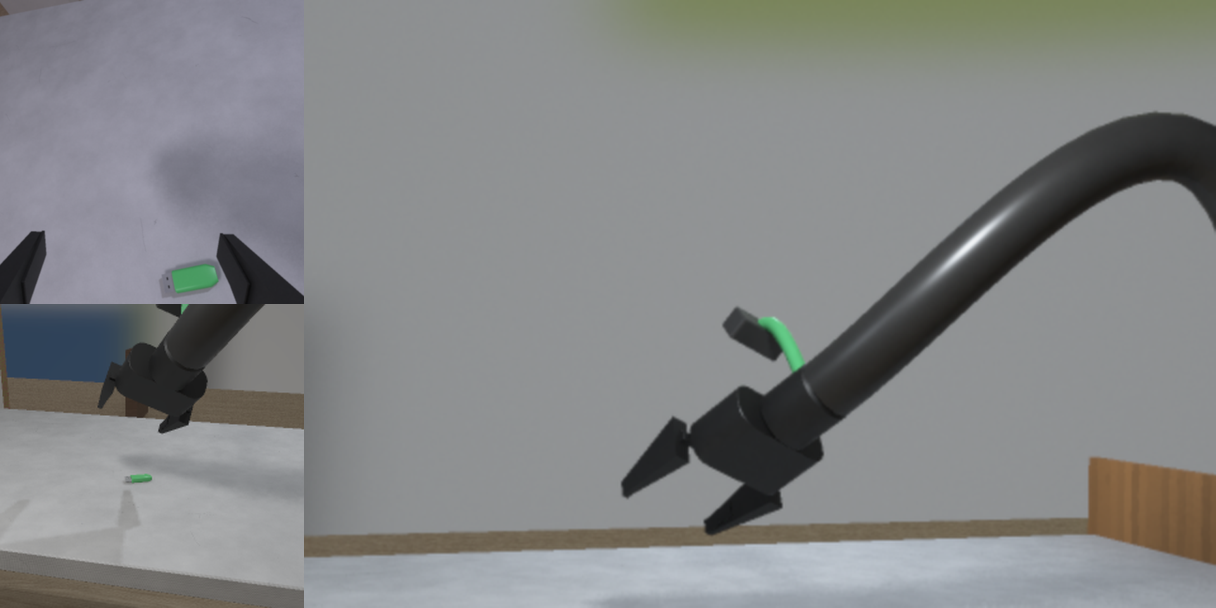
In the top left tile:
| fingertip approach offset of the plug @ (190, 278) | 4.8 centimeters |
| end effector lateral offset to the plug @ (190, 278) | right: 4.9 centimeters |
